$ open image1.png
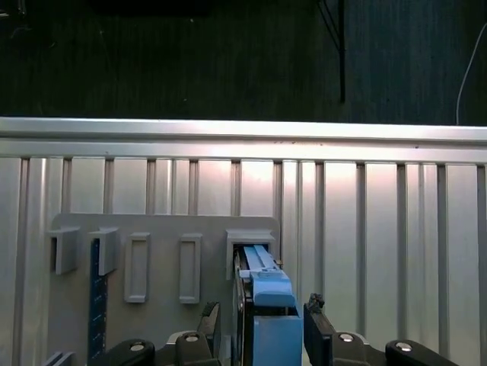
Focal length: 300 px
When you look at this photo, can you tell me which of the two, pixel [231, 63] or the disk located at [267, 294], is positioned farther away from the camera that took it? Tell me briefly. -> Pixel [231, 63], by depth.
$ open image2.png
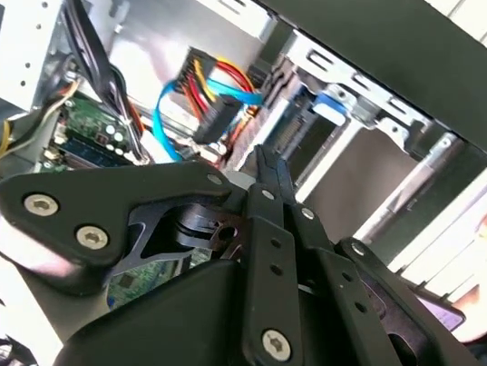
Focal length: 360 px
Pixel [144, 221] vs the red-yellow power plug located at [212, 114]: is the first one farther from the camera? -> no
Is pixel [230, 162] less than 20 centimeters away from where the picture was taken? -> no
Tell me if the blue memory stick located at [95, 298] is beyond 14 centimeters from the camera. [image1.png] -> yes
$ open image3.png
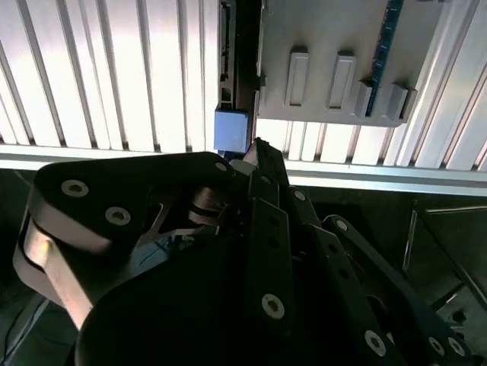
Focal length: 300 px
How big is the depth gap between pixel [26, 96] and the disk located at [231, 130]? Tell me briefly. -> Roughly 15.4 centimeters.
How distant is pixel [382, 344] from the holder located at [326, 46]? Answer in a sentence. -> I get 28.8 centimeters.
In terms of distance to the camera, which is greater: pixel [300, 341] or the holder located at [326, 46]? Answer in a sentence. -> That's the holder located at [326, 46].
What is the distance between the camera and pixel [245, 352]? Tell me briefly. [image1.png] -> Somewhere near 12.5 centimeters.
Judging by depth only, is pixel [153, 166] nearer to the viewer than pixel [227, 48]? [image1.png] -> yes
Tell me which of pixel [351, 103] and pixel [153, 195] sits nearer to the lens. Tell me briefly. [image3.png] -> Looks like pixel [153, 195].
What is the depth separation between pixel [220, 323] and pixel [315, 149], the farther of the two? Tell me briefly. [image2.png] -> By about 13.4 centimeters.
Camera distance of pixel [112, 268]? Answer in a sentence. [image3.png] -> The depth is 7.2 centimeters.
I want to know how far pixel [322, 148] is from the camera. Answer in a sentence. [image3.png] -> It's roughly 36.6 centimeters from the lens.
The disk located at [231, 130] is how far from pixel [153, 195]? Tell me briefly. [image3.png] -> roughly 10.5 centimeters
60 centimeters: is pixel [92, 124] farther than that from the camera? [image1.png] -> no
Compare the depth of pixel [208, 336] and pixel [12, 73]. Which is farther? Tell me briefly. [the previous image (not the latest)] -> Probably pixel [12, 73].
